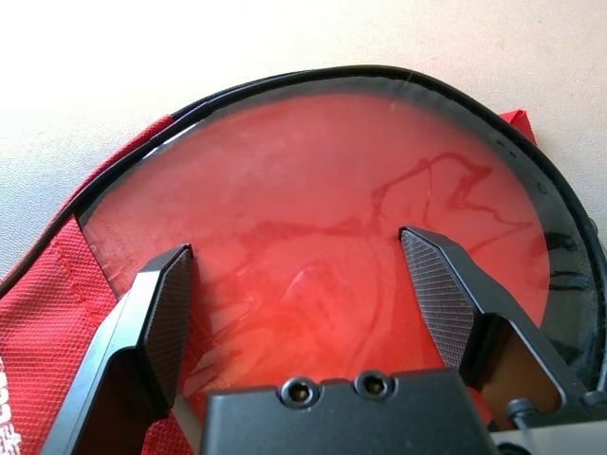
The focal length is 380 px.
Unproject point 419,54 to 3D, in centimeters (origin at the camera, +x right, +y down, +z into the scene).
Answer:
(5.9, -8.5, 18.1)

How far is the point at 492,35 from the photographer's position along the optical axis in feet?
0.615

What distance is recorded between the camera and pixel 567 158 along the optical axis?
16.0 centimetres

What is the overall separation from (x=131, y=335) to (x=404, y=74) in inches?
5.40

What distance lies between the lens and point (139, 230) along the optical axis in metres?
0.127

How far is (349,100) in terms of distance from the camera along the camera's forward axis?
14.8cm

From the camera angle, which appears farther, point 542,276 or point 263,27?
point 263,27

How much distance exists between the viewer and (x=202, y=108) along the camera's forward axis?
14.3 cm

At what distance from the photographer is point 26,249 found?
0.137 metres

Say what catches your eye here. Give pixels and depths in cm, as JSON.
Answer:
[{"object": "paddle", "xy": [341, 238], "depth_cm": 12.7}]

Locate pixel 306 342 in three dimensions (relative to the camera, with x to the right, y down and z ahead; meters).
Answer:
(0.002, 0.035, 0.113)

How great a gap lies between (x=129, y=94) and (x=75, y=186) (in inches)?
1.92

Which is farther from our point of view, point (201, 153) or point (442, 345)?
point (201, 153)

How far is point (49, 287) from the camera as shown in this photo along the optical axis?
116mm

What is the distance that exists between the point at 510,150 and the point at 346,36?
0.097 meters

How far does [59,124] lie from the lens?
0.158m

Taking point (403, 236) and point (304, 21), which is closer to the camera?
point (403, 236)
